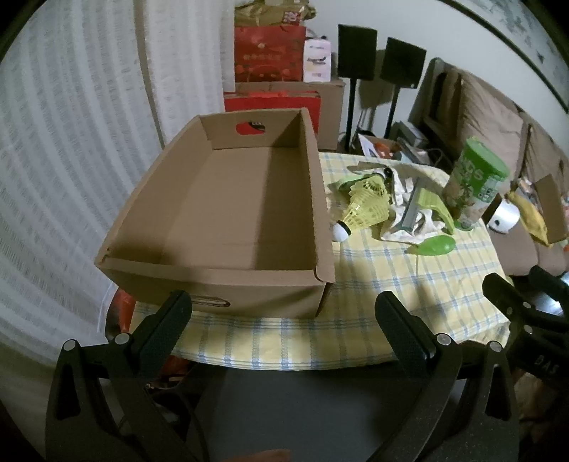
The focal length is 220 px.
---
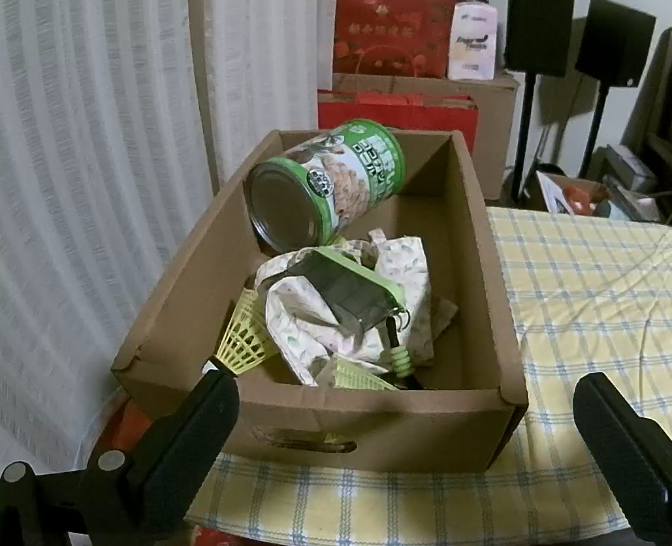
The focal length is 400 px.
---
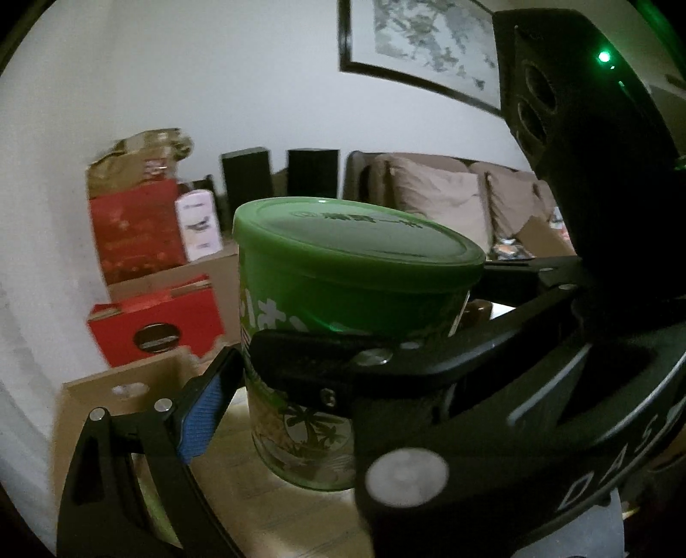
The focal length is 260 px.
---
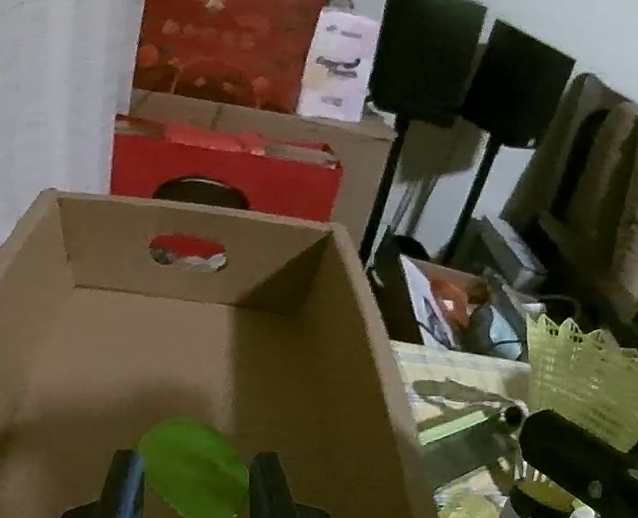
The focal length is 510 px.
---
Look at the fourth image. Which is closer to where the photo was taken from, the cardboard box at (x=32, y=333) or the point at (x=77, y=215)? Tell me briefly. The cardboard box at (x=32, y=333) is closer to the camera.
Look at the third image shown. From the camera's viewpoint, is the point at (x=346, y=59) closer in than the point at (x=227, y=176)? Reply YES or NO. NO
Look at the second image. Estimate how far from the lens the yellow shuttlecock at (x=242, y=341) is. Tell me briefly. Roughly 30.2cm from the viewpoint.
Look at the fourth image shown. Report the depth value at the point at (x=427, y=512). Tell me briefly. Roughly 19.9cm.
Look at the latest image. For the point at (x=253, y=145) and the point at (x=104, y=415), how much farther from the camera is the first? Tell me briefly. About 31.5cm.
